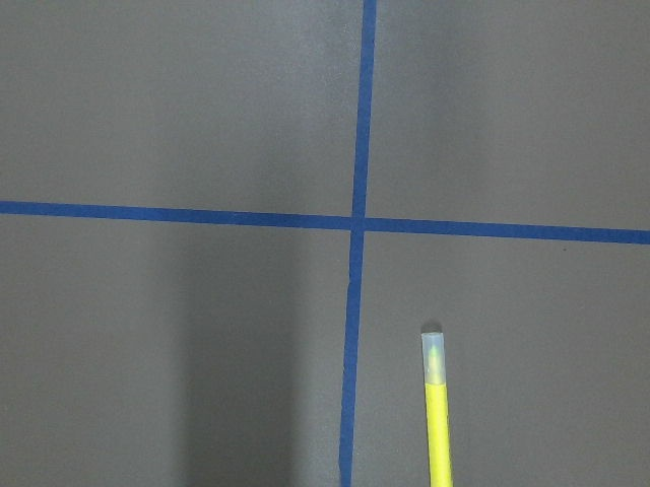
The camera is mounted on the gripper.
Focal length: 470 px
- does point (175,97) sit further than 87 cm away from the lens
(Y/N)
= N
- camera to point (587,435) distance pls
(in cm)
= 34.4
- Point (646,168) is how far from the camera, in cm?
= 34.6
- distance camera point (65,41)
(in cm)
= 36.8
- Find out if point (103,163) is farther than 80 cm from the camera
(Y/N)
= N
- Depth to point (329,348), please. (in cm)
= 35.4
